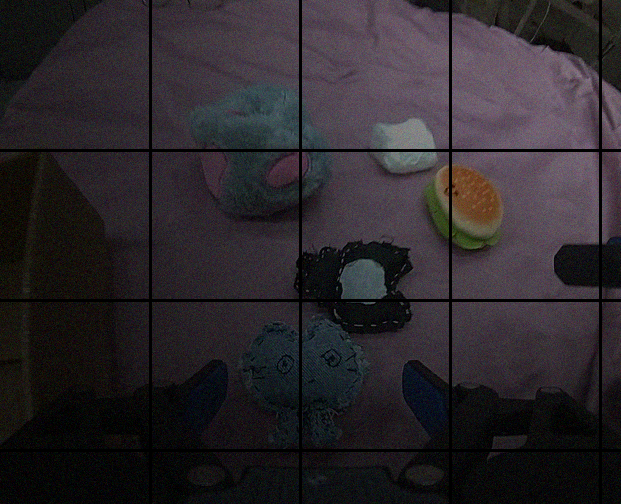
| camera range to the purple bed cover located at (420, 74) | 34.4 centimetres |
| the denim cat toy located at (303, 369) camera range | 17.9 centimetres |
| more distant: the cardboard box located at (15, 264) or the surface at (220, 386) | the cardboard box located at (15, 264) |
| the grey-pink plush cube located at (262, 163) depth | 19.8 centimetres |
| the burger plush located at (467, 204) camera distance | 22.2 centimetres |
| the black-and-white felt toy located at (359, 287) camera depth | 20.5 centimetres |
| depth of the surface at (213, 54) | 32.1 centimetres |
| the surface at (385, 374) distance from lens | 19.5 centimetres |
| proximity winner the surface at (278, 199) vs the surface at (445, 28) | the surface at (278, 199) |
